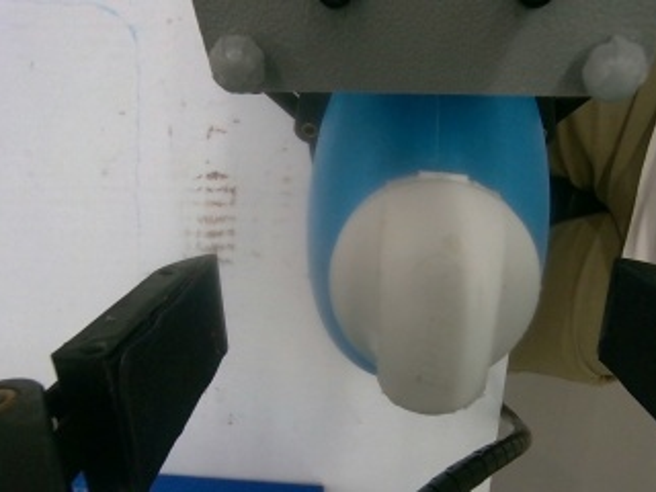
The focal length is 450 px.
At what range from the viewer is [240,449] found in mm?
383

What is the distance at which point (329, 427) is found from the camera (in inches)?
14.61

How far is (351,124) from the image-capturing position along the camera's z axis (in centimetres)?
10.5

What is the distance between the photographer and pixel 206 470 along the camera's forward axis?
39.0 centimetres

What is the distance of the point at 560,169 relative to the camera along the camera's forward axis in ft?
1.498

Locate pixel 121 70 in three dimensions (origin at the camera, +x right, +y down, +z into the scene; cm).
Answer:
(-15.2, -13.1, 34.4)

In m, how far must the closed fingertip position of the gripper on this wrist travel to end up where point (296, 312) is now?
0.255

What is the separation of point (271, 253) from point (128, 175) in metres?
0.125

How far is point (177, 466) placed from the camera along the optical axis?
392 millimetres

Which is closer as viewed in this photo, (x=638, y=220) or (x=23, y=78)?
(x=23, y=78)

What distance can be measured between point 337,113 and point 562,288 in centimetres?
41.8

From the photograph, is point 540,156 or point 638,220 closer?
point 540,156

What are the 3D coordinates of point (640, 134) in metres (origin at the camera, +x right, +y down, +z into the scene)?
(0.292, -0.105, 0.390)

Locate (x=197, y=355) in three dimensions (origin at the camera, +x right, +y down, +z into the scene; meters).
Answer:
(-0.026, 0.022, 0.092)

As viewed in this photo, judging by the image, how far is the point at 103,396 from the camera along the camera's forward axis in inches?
2.59

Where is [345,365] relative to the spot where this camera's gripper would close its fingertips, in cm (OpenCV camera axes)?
(-0.5, 9.0, 24.9)

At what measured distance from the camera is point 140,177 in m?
0.356

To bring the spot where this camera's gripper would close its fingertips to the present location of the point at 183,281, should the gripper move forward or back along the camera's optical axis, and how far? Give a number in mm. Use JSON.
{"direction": "back", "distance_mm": 24}

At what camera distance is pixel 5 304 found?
15.24 inches

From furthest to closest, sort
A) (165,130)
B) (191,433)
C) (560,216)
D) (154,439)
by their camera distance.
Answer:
(560,216) > (191,433) > (165,130) > (154,439)

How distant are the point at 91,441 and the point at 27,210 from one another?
36.8 centimetres

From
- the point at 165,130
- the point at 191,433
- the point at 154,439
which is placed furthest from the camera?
the point at 191,433

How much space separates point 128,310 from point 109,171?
31.8 centimetres

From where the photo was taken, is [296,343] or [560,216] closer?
[296,343]

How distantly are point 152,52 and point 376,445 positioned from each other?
0.354 meters

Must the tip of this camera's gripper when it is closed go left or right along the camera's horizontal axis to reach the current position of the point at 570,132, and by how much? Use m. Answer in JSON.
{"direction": "right", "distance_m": 0.218}

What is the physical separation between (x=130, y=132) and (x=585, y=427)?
3.166 ft
